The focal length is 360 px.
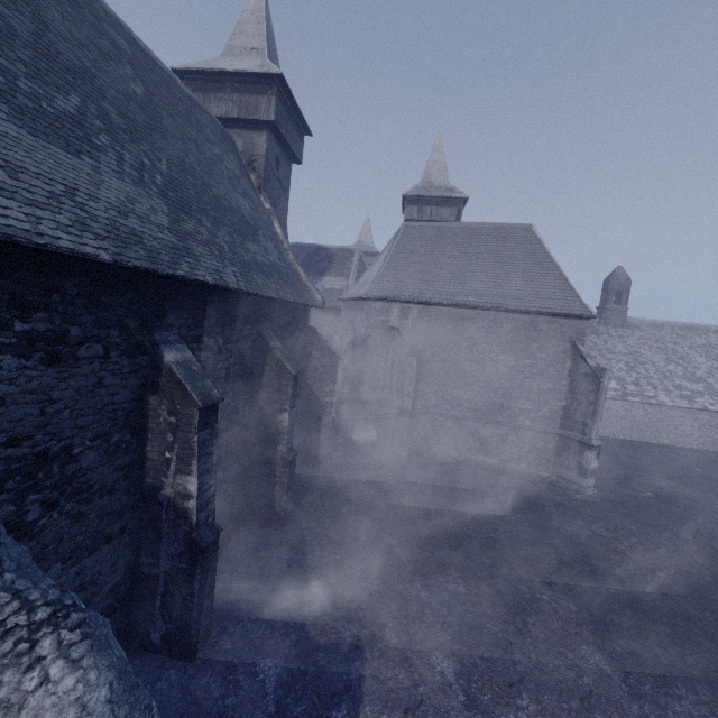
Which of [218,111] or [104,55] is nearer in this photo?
[104,55]

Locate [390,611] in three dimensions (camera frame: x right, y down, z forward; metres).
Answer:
(0.73, 5.75, 8.16)

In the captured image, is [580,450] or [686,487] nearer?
[580,450]

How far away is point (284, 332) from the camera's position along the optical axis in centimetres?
1234

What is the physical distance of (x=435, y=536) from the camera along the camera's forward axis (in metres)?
11.3

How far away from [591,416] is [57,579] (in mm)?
16800

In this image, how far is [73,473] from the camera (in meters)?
4.97

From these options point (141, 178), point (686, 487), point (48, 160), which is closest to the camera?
point (48, 160)

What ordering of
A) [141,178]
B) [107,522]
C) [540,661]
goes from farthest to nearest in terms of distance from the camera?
1. [540,661]
2. [141,178]
3. [107,522]

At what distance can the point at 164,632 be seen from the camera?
657 cm

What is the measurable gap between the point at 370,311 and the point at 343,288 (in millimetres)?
6450

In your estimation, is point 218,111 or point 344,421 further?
point 344,421

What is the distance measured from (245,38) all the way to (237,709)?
21.0 metres

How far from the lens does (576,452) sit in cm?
1509

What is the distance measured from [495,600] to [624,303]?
3024cm

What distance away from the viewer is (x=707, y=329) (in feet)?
97.9

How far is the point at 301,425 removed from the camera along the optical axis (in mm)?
15125

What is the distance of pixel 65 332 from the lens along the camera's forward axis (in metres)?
4.63

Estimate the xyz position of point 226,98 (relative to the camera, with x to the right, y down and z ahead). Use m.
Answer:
(-5.17, -10.14, 13.96)

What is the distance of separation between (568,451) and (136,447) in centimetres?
1596

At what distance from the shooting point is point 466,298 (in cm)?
1680

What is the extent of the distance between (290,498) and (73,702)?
8.68 meters

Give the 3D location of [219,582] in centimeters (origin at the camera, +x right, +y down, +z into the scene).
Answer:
(-331, 531, 852)
